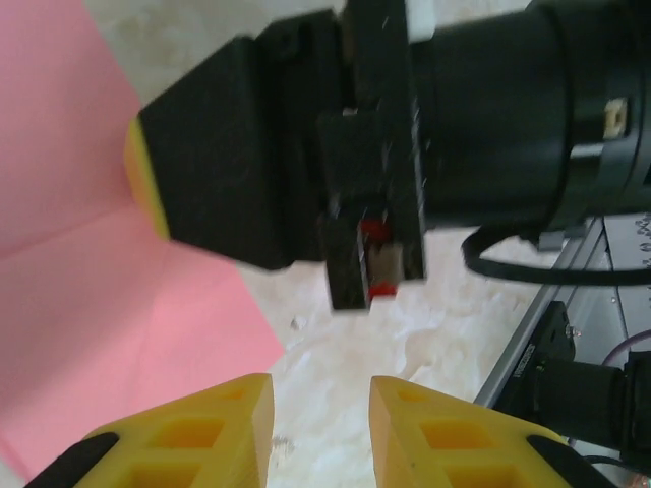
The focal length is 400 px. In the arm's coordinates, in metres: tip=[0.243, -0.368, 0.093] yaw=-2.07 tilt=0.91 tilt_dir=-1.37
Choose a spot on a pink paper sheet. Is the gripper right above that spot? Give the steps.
Pink paper sheet: at (123, 320)
Spot straight below the gripper: (175, 349)
Error right in the image ~ -0.018 m
Error up in the image ~ 0.012 m
Image right, in the arm's axes = (cos(yaw), sin(yaw)) = (cos(-2.07), sin(-2.07)) = (-0.479, -0.878)
Image up, in the arm's axes = (-sin(yaw), cos(yaw)) = (0.878, -0.479)
Move = error right * image right + error up * image up = -0.018 * (-0.479, -0.878) + 0.012 * (0.878, -0.479) = (0.019, 0.010) m
Target = tip + move = (0.243, -0.368) + (0.019, 0.010) = (0.262, -0.358) m
Distance to move = sqrt(0.019**2 + 0.010**2) = 0.021 m
Lined up (within 0.02 m)? 0.021 >= 0.02, so no
